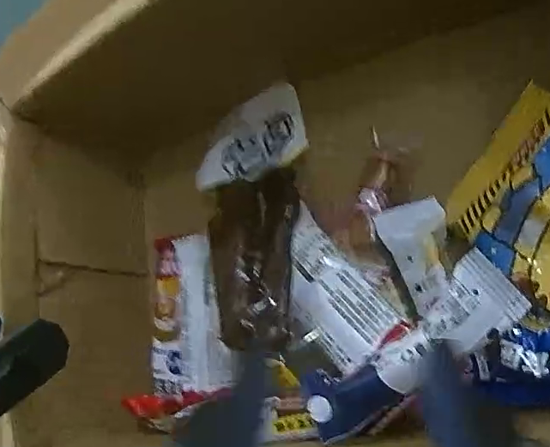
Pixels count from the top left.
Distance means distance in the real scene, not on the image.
distance from the point at (165, 337) to the point at (474, 144): 18.8 cm
farther of the point at (474, 144) and the point at (165, 337): The point at (165, 337)
nearer the camera, the point at (277, 413) or the point at (335, 137): The point at (277, 413)
distance from camera to the point at (154, 14): 20.5 cm
camera range to the point at (409, 203): 21.6 cm
depth at the point at (456, 47): 22.5 cm
true distance the point at (335, 137) to the point at (154, 14): 10.6 cm
